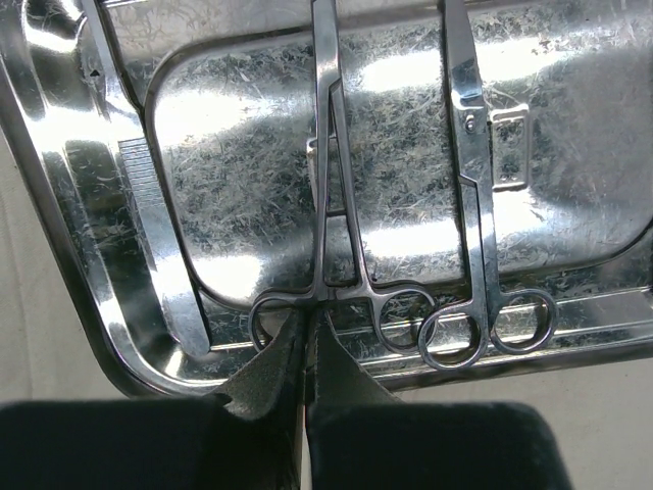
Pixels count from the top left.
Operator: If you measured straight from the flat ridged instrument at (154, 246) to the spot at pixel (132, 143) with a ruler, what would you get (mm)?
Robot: About 35 millimeters, straight-line.
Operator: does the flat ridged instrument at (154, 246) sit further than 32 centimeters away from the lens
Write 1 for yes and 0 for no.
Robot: 0
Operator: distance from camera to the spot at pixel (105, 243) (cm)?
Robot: I'd estimate 13.7 centimeters.
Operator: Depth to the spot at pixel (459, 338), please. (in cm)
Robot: About 15.4 centimeters.
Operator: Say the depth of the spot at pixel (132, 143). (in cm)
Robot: 12.8 centimeters from the camera.
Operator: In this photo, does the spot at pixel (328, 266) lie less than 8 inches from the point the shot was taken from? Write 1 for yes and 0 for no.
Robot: 1
